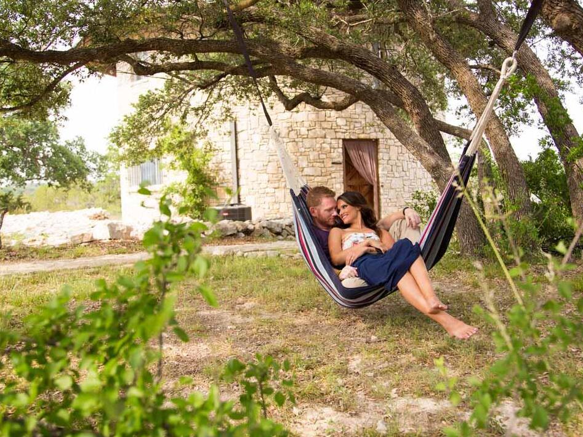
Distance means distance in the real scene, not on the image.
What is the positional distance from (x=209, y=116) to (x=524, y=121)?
16.5 feet

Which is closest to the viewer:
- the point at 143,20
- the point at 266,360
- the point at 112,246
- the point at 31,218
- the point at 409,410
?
the point at 266,360

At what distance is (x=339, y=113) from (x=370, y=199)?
5.94ft

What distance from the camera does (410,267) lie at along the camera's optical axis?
260 centimetres

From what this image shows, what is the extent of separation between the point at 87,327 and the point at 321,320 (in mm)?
2536

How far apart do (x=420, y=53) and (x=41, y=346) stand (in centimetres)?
743

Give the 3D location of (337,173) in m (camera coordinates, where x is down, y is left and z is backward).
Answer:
(-0.80, -0.83, -9.61)

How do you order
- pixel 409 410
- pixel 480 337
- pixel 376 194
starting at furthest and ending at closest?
pixel 376 194
pixel 480 337
pixel 409 410

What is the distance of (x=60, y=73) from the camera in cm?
468

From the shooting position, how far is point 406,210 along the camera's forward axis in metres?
3.18

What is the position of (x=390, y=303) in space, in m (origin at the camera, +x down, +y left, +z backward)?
(0.58, -0.69, -3.70)

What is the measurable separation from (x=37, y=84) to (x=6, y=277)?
184 cm

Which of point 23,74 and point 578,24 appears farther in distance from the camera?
point 23,74

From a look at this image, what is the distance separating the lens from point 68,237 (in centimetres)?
844

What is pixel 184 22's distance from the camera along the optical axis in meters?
4.61

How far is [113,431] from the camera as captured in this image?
1.01 metres

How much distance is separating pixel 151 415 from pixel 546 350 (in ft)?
2.26

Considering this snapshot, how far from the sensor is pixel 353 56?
450cm

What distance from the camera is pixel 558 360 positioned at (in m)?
2.25

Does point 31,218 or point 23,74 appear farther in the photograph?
point 31,218

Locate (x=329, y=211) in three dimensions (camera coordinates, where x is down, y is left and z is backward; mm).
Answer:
(-44, -235, -3350)

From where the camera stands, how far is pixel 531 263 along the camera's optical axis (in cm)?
461

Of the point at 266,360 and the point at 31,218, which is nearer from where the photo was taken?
the point at 266,360
